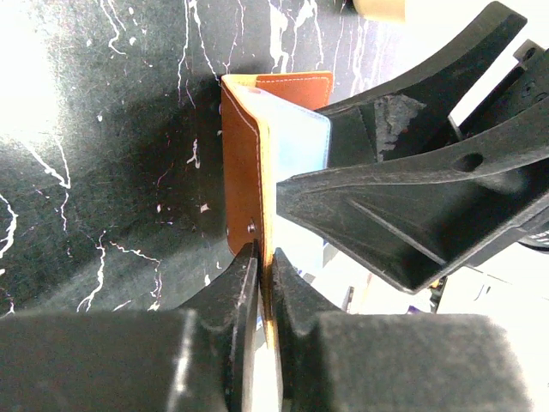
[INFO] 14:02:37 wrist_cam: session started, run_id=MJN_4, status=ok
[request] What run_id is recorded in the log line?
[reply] The recorded run_id is MJN_4.
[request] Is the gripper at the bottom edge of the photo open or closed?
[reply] Closed on an item
[request] For pixel x=152, y=280 and pixel x=30, y=244, how much farther from the camera is the first in m?
[reply] 0.06m
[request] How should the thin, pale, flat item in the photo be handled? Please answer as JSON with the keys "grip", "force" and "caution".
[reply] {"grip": "pinch by the edge", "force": "gentle", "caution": "avoid bending or creasing it"}
[request] what's the real distance pixel x=152, y=280 to the card holder located at x=244, y=172
Answer in m.
[reply] 0.08m
[request] Estimate the camera's range to pixel x=335, y=242. Answer in m.
[reply] 0.15m
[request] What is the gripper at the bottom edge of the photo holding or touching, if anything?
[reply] A brown, stitched, wallet-like item
